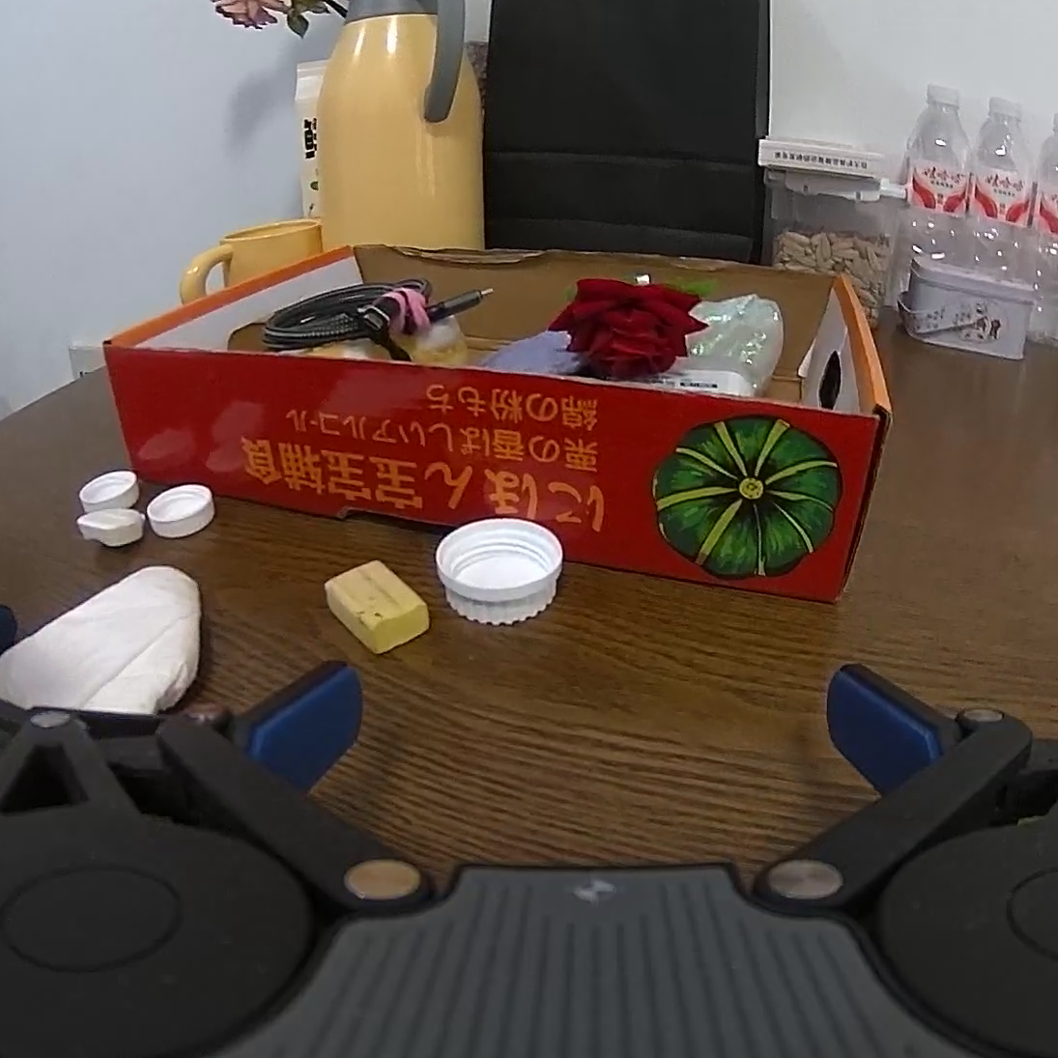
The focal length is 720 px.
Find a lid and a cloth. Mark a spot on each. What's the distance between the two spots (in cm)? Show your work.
Lid: pixel (498, 572), depth ≈ 22.1 cm
Cloth: pixel (103, 648), depth ≈ 18.1 cm
Difference across the image ≈ 12.4 cm
Depth difference = 22.1 − 18.1 = 4.0 cm
Straight-line distance = √(difference across the image² + depth difference²) = √(12.4² + 4.0²) = 13.0 cm
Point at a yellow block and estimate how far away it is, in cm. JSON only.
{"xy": [375, 606], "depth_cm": 21.0}
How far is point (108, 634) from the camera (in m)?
0.19
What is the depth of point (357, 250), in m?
0.45
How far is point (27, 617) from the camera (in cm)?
20.7
